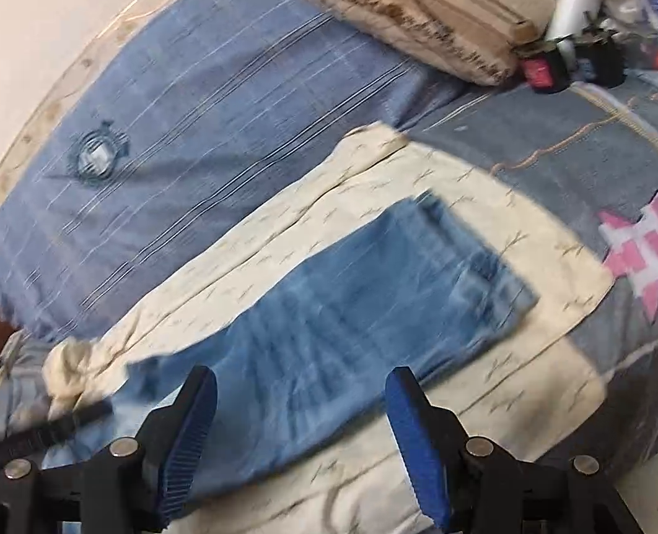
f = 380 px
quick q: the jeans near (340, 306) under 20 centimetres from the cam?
Nope.
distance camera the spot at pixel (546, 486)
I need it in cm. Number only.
6.4
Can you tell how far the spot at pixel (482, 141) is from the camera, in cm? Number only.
37.2
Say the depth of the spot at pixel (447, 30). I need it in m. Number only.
0.378
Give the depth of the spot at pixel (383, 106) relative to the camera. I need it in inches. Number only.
22.6
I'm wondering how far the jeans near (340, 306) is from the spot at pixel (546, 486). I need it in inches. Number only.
9.6
